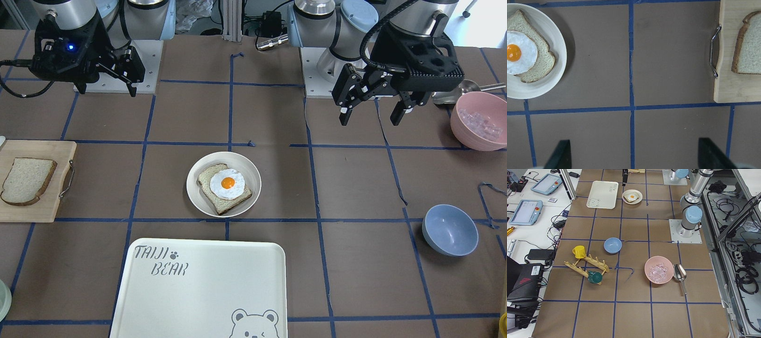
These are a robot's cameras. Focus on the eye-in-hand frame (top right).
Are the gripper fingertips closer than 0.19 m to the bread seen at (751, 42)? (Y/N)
N.
